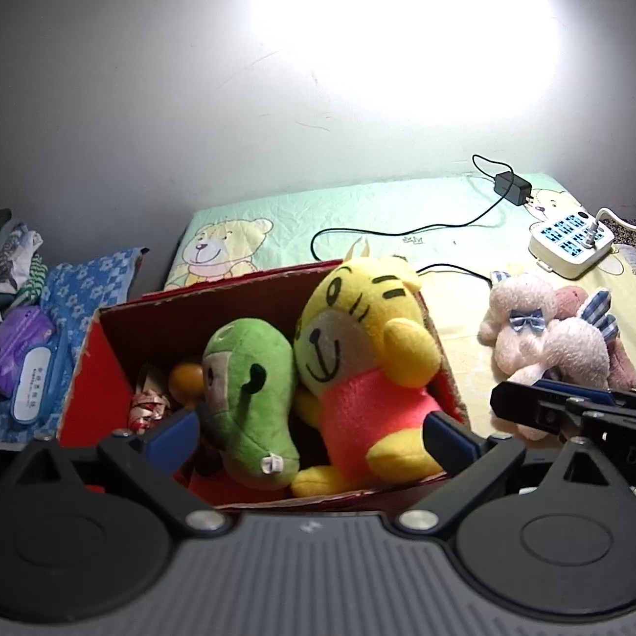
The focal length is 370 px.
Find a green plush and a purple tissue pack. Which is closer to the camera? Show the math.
Green plush: at (238, 380), depth ≈ 24.9 cm
Purple tissue pack: at (26, 328), depth ≈ 46.1 cm
Compare the depths: 24.9 < 46.1
Closer: green plush
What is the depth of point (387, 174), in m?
0.66
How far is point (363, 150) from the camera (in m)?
0.62
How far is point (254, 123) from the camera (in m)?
0.56
